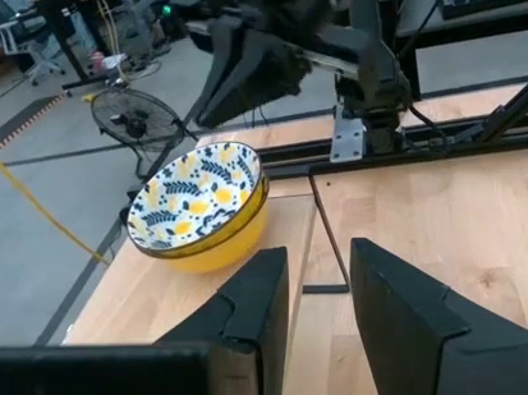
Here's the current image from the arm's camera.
The width across the blue-white-yellow floral mini bowl works out to 0.11 m.
